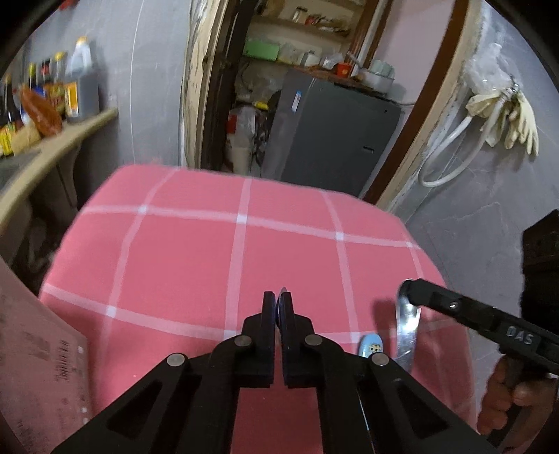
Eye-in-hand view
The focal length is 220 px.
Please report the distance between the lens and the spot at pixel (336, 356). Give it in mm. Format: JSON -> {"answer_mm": 70}
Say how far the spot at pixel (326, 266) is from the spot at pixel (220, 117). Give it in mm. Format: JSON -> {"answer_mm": 1323}
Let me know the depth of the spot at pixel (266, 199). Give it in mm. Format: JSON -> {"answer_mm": 233}
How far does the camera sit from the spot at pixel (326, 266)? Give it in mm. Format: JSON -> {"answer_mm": 197}
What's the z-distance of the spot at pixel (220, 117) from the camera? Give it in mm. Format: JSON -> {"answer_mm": 1160}
